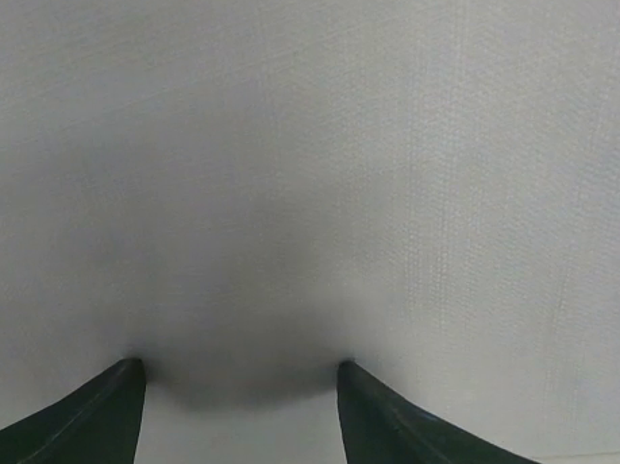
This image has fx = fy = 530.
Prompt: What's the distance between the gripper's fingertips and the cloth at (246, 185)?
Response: That's about 5.5 cm.

